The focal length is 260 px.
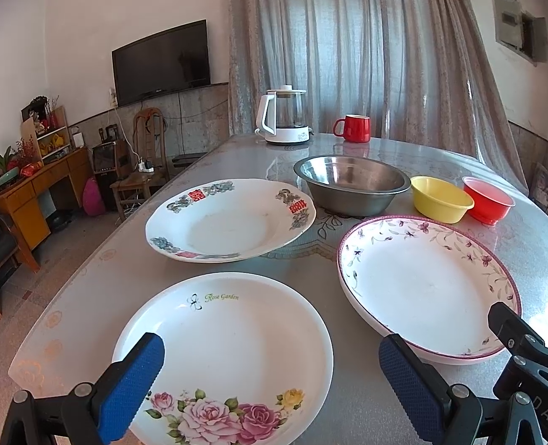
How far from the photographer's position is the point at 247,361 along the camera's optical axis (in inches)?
6.37

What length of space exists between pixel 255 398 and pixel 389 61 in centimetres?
206.1

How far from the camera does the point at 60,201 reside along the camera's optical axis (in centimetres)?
224.5

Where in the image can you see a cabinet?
[34,192]

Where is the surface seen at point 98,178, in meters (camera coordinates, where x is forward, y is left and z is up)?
(2.176, 1.776, 0.519)

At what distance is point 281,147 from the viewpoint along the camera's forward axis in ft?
2.331

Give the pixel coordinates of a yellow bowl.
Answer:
(441,199)

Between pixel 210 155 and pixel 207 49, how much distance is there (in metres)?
1.644

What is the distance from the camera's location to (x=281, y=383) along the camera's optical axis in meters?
0.145

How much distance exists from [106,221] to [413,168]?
8.369ft

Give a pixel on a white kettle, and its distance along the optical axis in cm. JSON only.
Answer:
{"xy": [283, 117], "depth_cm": 70.0}

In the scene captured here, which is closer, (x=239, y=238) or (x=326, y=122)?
(x=239, y=238)

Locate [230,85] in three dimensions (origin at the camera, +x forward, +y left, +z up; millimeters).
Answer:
(1792, 329, 1079)

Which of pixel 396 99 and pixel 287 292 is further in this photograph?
pixel 396 99

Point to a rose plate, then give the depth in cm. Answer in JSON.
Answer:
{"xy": [227, 364], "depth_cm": 16.0}

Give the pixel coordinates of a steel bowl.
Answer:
(352,184)

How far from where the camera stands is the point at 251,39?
1.593 m

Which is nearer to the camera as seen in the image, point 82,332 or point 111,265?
point 82,332

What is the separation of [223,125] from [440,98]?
67.81 inches

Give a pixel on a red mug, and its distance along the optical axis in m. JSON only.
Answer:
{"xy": [352, 128], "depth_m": 0.757}

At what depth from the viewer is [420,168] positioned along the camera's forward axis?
0.574m

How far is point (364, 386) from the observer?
0.473 feet

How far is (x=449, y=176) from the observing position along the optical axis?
0.543 m
